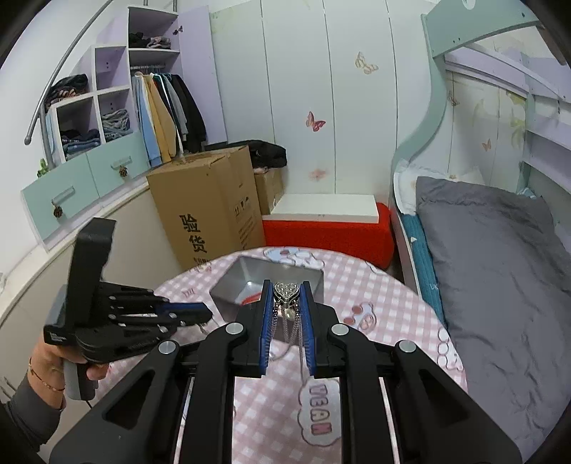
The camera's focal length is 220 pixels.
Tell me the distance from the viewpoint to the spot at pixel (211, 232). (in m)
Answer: 0.97 m
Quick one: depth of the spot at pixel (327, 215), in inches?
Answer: 48 in
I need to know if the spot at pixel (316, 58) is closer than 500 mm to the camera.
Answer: No
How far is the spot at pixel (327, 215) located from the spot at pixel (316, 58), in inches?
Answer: 38 in
